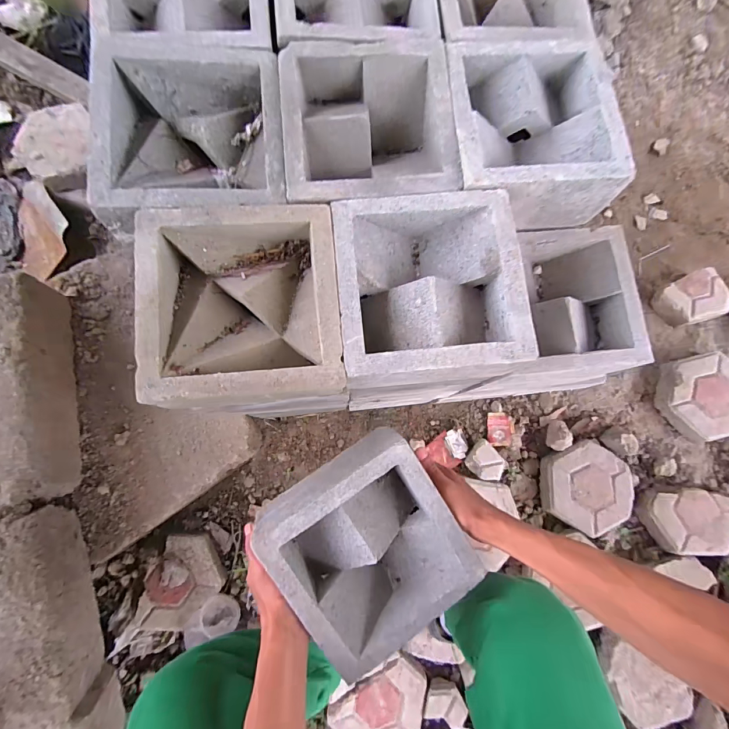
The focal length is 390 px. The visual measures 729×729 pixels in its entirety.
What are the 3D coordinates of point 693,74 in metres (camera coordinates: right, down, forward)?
(0.938, -0.826, 1.103)

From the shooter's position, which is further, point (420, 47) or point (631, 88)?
point (631, 88)

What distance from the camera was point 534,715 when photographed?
1.191ft

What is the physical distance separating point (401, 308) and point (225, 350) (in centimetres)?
19.4

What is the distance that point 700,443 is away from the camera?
93.1 cm

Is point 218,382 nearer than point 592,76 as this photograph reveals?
Yes

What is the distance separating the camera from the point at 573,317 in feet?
1.701

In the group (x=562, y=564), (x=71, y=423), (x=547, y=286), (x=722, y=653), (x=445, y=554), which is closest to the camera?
(x=722, y=653)

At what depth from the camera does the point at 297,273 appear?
0.447 m

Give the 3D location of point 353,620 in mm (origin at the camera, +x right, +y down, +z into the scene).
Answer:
(-12, 291, 439)

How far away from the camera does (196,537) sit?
2.860 feet

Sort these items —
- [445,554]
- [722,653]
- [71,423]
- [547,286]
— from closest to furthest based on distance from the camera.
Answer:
[722,653] < [445,554] < [547,286] < [71,423]

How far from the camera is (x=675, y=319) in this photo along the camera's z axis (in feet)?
3.174

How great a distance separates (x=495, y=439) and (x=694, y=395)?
1.538 ft

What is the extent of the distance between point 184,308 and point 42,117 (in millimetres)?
921

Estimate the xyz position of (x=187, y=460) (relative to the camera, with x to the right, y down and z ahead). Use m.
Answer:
(-0.378, 0.206, 0.827)

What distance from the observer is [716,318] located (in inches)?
39.52

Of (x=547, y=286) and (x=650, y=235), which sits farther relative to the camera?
(x=650, y=235)

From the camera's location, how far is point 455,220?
1.476 feet

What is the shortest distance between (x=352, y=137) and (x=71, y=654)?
91.9 centimetres

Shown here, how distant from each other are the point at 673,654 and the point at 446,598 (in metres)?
0.206

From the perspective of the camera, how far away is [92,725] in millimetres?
661

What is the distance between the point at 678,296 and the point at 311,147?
99.5 cm
